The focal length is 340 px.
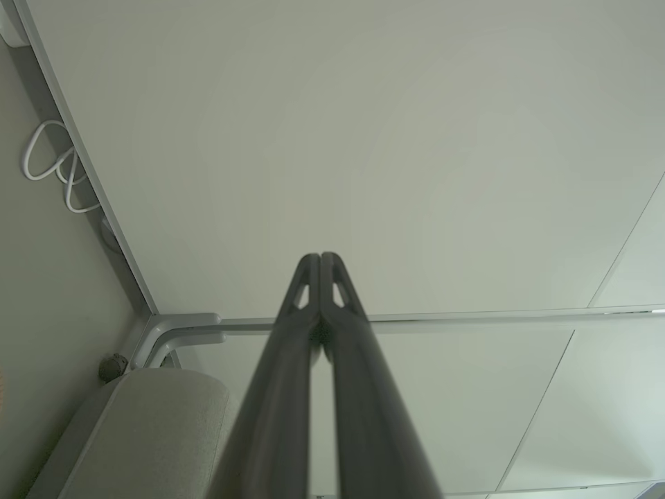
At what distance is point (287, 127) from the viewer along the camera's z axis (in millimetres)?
626

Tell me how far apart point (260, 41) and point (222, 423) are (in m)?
0.688

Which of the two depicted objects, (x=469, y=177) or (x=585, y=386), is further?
(x=585, y=386)

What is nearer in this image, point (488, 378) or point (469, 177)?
point (469, 177)

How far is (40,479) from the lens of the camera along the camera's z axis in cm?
54.0

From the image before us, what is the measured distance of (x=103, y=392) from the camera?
674 mm

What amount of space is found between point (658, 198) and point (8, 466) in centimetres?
135.7

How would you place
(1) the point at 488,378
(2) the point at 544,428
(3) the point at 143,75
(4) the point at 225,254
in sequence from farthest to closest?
(2) the point at 544,428 > (1) the point at 488,378 > (4) the point at 225,254 > (3) the point at 143,75

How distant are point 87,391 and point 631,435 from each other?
1783 mm

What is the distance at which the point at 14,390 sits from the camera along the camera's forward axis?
22.07 inches

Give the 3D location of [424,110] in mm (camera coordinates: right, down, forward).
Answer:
(170, -257, 616)

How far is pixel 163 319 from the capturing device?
0.917m

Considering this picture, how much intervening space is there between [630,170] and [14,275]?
1.203m

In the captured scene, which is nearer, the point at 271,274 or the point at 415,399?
the point at 271,274

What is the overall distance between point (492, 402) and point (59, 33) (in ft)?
4.738

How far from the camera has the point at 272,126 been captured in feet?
2.052

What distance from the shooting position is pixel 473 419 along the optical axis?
1191 mm

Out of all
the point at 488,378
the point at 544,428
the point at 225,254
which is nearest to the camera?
the point at 225,254

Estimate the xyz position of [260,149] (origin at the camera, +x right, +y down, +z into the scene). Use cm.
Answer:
(-14.0, -19.5, 65.1)

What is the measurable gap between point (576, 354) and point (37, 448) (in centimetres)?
130.6

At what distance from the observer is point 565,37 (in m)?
0.546

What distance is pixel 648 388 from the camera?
42.34 inches

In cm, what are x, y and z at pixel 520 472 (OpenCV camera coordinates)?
(78.5, 93.1, 141.1)
